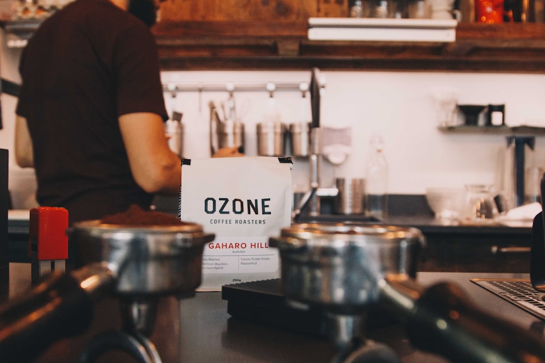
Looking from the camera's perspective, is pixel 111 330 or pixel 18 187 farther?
pixel 18 187

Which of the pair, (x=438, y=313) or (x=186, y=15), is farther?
(x=186, y=15)

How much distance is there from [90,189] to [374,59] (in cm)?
175

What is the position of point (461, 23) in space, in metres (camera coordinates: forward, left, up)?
(2.24, -0.84, 0.70)

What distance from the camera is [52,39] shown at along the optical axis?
1352 millimetres

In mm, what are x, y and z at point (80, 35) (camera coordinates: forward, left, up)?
(1289, 497, 379)

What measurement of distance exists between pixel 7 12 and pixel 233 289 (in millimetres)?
2283

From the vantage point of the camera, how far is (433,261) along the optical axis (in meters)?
2.00

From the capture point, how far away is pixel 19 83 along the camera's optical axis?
101 inches

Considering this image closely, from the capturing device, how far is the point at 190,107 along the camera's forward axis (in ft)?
8.72

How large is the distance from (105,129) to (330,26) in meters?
1.19

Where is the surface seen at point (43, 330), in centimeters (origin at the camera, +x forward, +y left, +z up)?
(31, 14, -9)

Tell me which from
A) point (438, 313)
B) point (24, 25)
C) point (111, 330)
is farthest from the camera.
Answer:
point (24, 25)

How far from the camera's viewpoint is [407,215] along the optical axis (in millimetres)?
2599

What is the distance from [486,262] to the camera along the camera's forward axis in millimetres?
1992

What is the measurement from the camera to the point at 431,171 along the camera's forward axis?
2651 millimetres

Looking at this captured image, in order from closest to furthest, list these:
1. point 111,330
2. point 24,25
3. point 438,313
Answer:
point 438,313
point 111,330
point 24,25

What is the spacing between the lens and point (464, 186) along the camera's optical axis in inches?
100

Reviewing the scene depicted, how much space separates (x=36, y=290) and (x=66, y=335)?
0.12ft

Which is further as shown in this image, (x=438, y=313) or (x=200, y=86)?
(x=200, y=86)

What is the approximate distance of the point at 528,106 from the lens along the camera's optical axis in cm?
266

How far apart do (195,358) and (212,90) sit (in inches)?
88.5

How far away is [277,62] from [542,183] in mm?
2102
